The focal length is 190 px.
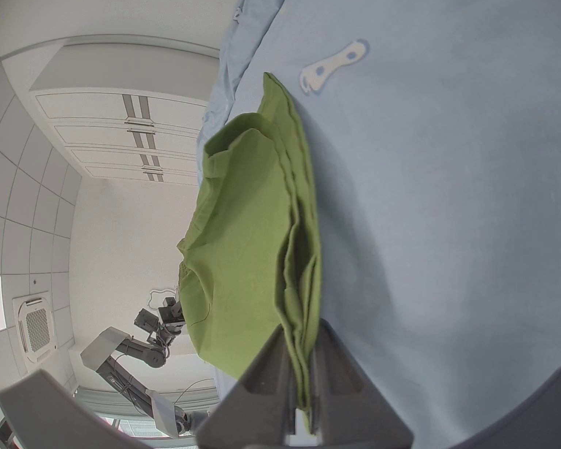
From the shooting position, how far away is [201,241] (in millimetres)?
270

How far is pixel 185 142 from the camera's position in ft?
4.925

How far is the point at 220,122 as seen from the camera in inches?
22.07

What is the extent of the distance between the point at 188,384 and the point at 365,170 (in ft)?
13.187

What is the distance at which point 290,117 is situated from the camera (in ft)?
0.391

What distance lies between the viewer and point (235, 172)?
0.548 feet

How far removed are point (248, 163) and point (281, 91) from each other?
68mm

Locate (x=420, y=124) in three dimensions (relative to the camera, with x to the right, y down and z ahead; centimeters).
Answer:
(4.6, -3.4, 4.9)

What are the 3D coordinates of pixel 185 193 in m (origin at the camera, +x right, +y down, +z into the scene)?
(-1.390, -0.448, 2.606)

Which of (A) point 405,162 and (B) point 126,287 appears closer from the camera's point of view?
(A) point 405,162

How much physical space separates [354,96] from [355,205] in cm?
5.4

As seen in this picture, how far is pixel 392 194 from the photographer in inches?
2.41

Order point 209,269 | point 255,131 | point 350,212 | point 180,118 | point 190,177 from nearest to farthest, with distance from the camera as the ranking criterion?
point 350,212
point 255,131
point 209,269
point 180,118
point 190,177

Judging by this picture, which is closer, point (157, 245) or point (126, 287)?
point (126, 287)

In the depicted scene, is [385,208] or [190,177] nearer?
[385,208]

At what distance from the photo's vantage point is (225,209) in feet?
0.657

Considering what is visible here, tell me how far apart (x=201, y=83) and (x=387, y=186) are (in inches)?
59.72

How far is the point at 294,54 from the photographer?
0.457ft

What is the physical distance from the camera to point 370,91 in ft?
0.222

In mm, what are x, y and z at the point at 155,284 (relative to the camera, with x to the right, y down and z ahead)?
(-2254, 1059, 2979)

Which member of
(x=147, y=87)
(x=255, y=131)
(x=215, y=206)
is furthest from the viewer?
(x=147, y=87)

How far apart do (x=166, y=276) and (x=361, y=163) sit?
378.3cm

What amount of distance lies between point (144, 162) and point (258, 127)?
86.91 inches
